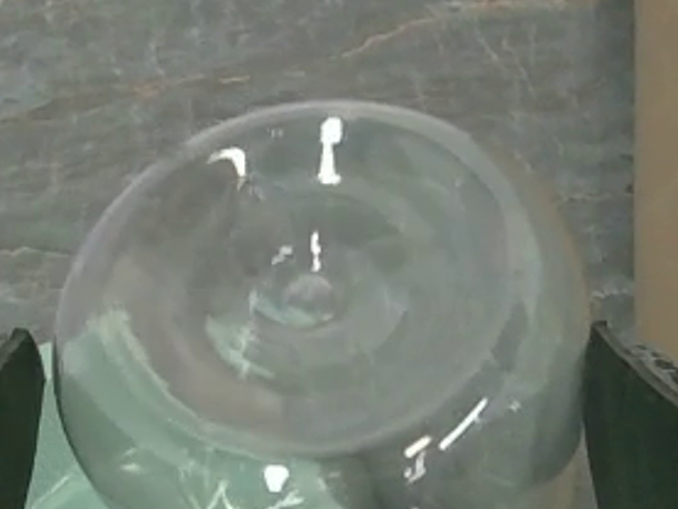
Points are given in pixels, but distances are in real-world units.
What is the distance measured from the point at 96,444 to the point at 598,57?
1.202ft

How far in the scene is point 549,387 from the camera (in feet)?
0.466

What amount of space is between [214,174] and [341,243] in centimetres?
2.3

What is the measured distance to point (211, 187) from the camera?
156 mm

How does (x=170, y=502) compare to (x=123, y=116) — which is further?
(x=123, y=116)

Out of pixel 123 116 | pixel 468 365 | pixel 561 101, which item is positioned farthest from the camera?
pixel 123 116

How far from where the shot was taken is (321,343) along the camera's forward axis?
0.142 m

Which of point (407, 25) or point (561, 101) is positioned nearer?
point (561, 101)

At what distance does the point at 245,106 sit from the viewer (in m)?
0.472

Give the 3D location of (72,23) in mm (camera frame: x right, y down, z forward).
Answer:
(-135, -118, 532)

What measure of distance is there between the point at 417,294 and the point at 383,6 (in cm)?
37.9

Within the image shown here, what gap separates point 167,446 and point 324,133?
0.052 metres

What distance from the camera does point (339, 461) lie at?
0.133 metres

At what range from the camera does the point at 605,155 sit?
16.66 inches

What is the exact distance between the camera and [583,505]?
13.12 inches

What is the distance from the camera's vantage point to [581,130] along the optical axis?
43.2cm

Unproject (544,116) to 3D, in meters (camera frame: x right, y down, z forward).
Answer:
(0.086, -0.058, 0.441)

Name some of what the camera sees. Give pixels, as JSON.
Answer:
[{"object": "clear bottle", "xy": [324, 346]}]
